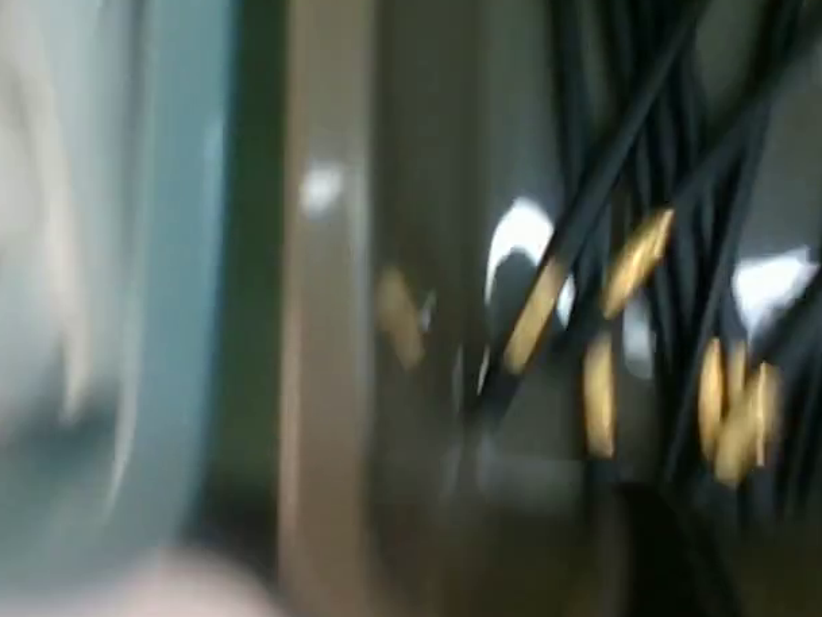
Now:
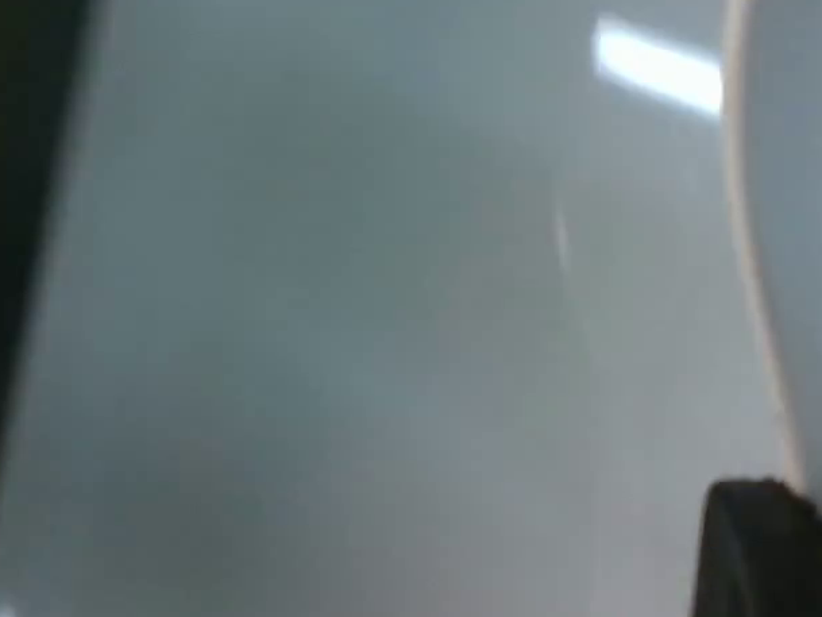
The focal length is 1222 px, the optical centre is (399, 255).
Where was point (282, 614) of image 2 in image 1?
out of view
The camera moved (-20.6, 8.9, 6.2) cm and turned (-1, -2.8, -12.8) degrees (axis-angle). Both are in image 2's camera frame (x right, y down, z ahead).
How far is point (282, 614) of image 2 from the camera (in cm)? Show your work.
Same point in image 1: out of view, so can't triangulate
Depth by eye ≈ 24.4 cm
